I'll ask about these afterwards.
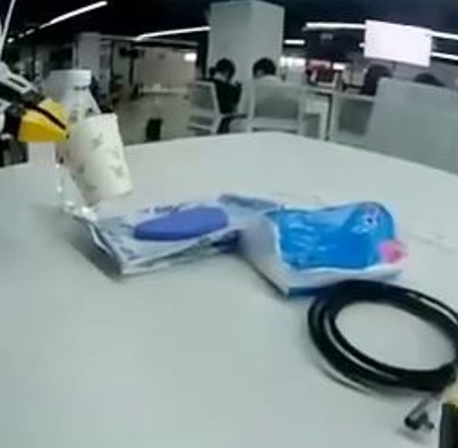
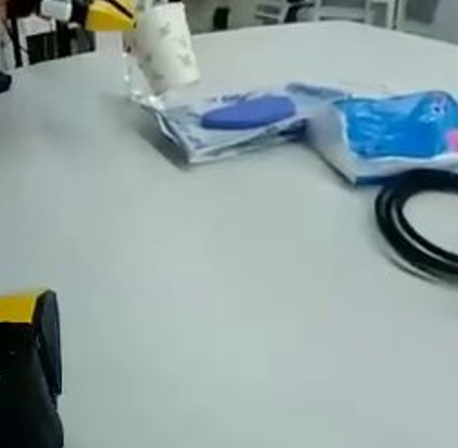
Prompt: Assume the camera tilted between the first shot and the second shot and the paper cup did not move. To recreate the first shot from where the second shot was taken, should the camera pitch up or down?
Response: up

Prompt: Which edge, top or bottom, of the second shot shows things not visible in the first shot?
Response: bottom

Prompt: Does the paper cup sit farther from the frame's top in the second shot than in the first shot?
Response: no

